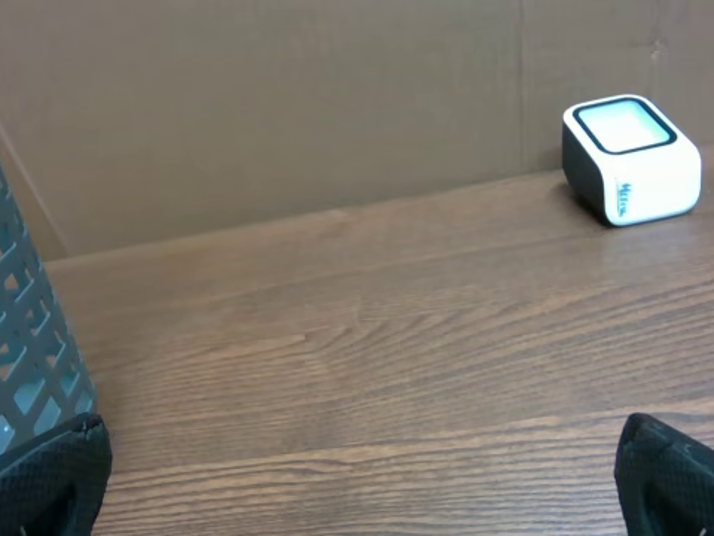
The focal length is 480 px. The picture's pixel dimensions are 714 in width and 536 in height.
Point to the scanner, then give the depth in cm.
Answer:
[631, 158], 43.8 cm

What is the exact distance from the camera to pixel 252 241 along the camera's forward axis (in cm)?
59.4

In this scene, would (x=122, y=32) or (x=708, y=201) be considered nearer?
(x=708, y=201)

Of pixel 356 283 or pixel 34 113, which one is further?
pixel 34 113

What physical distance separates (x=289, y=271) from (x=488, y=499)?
31.3cm

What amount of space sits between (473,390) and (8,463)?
0.943ft

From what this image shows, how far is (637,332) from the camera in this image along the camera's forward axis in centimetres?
33.7

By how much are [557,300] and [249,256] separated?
335 millimetres

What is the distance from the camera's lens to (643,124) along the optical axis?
46.6 cm

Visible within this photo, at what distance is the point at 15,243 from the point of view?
0.263 metres

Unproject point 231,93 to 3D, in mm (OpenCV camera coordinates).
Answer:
(-153, -212, 586)

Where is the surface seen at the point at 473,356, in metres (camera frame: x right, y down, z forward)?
(0.084, 0.064, 0.348)

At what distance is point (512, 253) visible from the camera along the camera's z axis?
1.496ft

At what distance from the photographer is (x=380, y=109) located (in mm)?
585

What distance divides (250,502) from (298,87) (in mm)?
462

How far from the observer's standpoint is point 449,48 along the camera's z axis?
546 millimetres

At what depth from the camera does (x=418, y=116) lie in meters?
0.587
